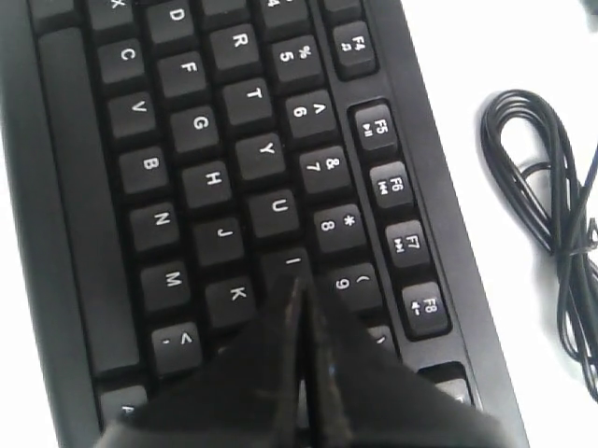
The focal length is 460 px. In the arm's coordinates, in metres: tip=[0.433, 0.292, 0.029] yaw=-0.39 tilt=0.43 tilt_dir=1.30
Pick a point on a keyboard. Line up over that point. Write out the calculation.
Keyboard: pixel (206, 149)
Spot straight below the gripper: (305, 319)
Error right in the image ≈ -0.034 m
Error up in the image ≈ 0.053 m
Image right, in the arm's axes = (cos(yaw), sin(yaw)) = (cos(-0.39), sin(-0.39)) = (0.925, -0.380)
Image up, in the arm's axes = (-sin(yaw), cos(yaw)) = (0.380, 0.925)
Move = error right * image right + error up * image up = -0.034 * (0.925, -0.380) + 0.053 * (0.380, 0.925) = (-0.011, 0.062) m
Goal = tip + move = (0.433, 0.292) + (-0.011, 0.062) = (0.422, 0.354) m
Length of the move = sqrt((-0.011)^2 + 0.062^2) = 0.063 m
Lined up before the move (within 0.02 m)? 0.063 >= 0.02, so no
